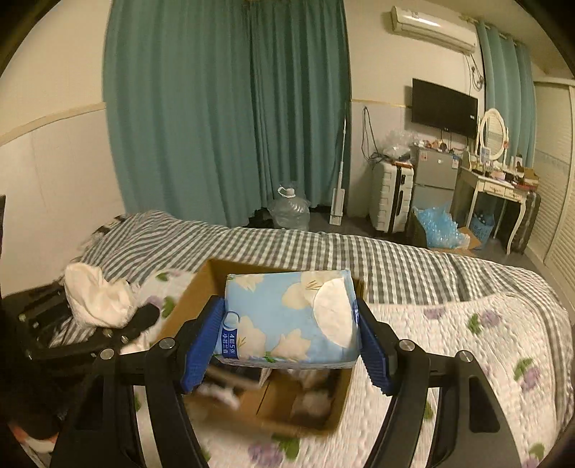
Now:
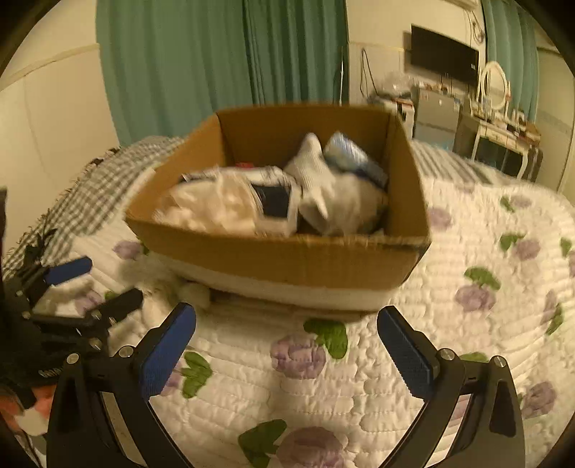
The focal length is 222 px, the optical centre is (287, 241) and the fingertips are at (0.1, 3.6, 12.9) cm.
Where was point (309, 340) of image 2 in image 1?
[275, 445]
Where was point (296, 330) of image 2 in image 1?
[266, 438]
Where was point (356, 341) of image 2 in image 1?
[304, 450]
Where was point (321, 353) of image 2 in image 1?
[280, 454]
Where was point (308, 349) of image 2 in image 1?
[273, 450]
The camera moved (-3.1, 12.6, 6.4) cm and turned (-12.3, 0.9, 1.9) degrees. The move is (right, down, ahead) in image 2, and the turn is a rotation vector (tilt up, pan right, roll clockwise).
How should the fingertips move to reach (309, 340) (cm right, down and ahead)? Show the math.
Same point in image 1: (275, 445)
Lens distortion: too large to triangulate
Estimated depth ≈ 17.0 cm
Right of the camera ≈ 1.8 cm
Down from the camera ≈ 8.3 cm
From the fingertips = (right, down, depth) − fingertips = (1.8, 8.3, 17.0) − (0.1, 3.6, 12.9) = (1.7, 4.7, 4.1) cm
Between the fingers? no
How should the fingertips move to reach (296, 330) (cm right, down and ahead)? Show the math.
Same point in image 1: (266, 438)
Lens distortion: too large to triangulate
Estimated depth ≈ 17.9 cm
Right of the camera ≈ 0.8 cm
Down from the camera ≈ 7.7 cm
From the fingertips = (right, down, depth) − fingertips = (0.8, 7.7, 17.9) − (0.1, 3.6, 12.9) = (0.7, 4.1, 5.0) cm
Between the fingers? no
